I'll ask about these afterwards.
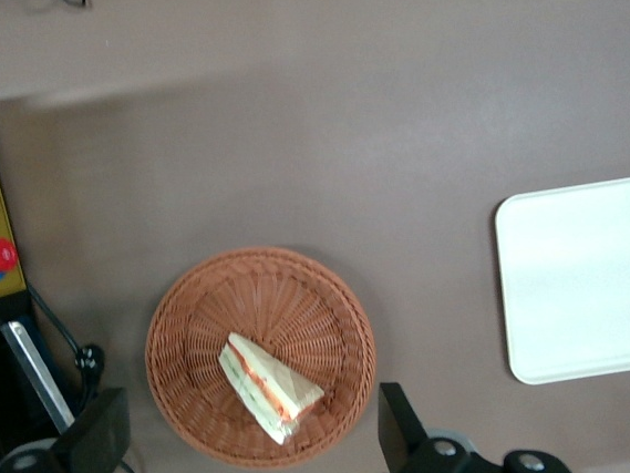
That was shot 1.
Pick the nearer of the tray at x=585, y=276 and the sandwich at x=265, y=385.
The sandwich.
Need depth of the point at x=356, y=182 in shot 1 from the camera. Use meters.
About 0.582 metres.
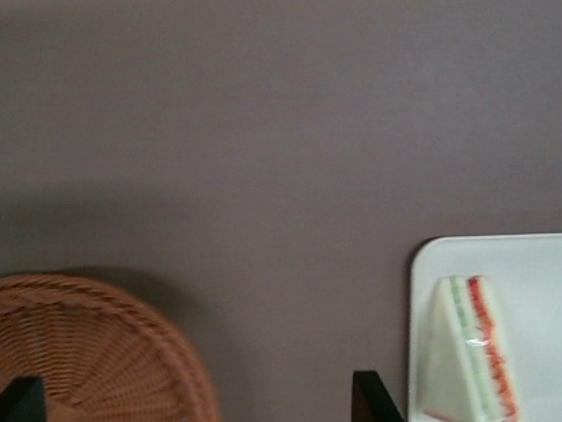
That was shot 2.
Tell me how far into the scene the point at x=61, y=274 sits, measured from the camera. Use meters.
About 0.493 metres.
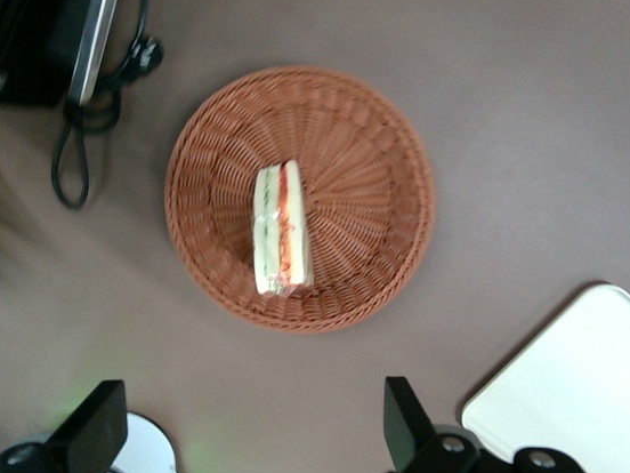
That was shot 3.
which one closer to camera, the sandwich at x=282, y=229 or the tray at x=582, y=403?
The sandwich.
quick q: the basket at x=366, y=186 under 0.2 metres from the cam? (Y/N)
N.
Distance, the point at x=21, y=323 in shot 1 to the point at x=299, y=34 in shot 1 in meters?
About 0.510 metres.
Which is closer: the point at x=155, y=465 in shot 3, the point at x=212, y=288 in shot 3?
The point at x=212, y=288 in shot 3.
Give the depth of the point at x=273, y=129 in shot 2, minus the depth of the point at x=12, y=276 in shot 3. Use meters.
-0.089 metres.
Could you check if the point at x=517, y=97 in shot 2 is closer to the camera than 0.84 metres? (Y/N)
Y.
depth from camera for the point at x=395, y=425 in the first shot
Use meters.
About 0.122 metres.
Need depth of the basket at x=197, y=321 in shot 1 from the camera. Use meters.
About 0.579 metres.
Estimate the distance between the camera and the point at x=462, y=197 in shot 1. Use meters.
About 0.585 metres.
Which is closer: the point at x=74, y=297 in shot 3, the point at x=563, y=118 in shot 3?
The point at x=563, y=118 in shot 3.
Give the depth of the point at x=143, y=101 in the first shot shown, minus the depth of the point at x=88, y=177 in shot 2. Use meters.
0.087 metres.
